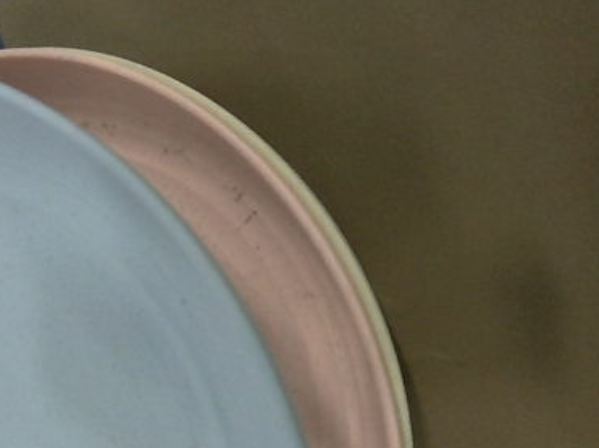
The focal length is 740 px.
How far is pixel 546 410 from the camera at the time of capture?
20.0cm

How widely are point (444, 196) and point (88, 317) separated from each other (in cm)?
9.8

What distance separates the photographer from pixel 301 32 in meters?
0.21

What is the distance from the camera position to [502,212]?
19.6cm

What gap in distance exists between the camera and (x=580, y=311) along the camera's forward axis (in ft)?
0.63

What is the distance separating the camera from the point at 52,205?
0.596ft

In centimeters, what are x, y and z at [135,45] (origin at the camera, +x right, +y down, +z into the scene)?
(-5.2, -5.6, 22.9)

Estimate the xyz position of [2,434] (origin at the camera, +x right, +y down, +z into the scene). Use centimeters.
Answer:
(-7.7, 5.5, 19.1)

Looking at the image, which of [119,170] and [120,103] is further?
[120,103]

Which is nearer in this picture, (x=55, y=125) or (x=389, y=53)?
(x=55, y=125)

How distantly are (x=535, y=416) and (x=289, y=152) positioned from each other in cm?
9.8

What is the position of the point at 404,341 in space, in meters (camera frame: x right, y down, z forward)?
(0.029, 0.033, 0.210)

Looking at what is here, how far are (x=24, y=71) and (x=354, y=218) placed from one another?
0.10 metres

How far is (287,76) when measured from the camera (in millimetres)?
211

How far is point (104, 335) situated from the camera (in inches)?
7.27

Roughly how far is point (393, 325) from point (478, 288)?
2.6 centimetres

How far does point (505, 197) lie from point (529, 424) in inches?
2.41

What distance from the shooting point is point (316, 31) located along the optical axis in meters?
0.21

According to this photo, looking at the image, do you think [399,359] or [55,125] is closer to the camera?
[55,125]

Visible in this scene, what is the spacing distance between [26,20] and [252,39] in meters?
0.09

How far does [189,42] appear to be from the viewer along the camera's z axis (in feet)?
0.73
